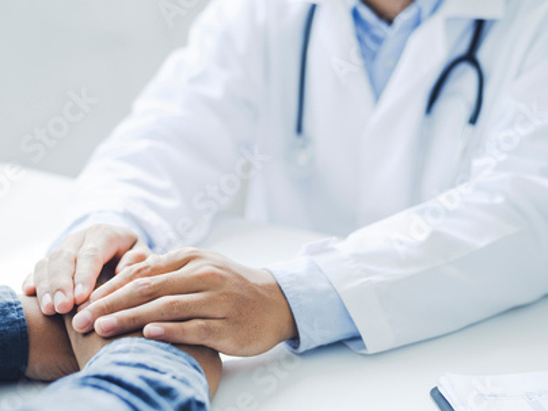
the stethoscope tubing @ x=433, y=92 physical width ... 19.2 cm.
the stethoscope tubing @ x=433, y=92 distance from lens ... 103.9 cm.
